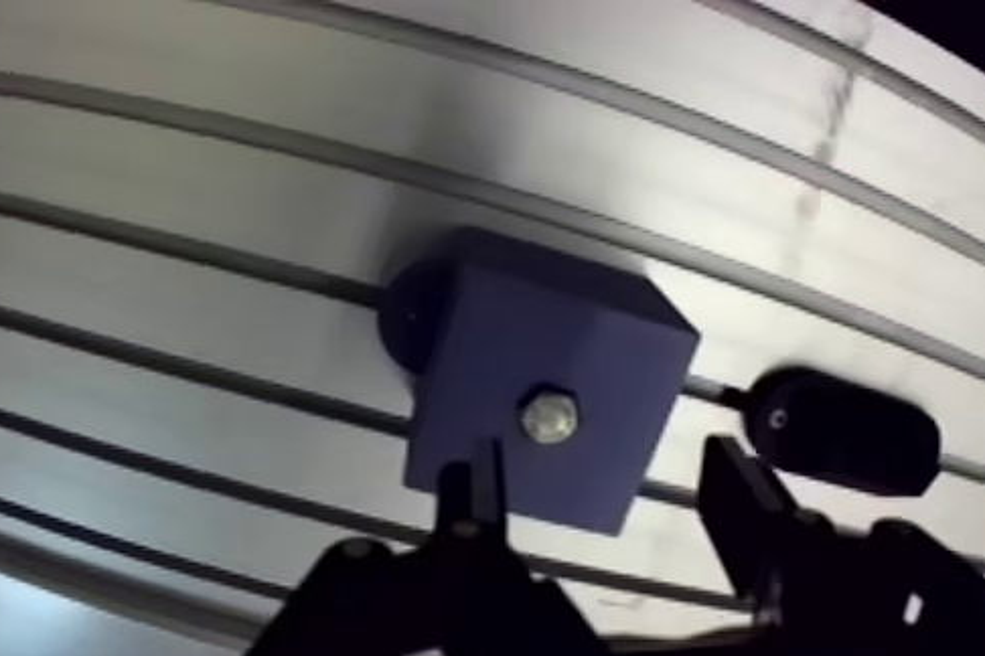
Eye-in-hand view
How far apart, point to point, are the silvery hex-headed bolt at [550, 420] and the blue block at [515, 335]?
1 inch
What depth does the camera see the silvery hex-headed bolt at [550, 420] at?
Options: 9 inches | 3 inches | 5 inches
9 inches
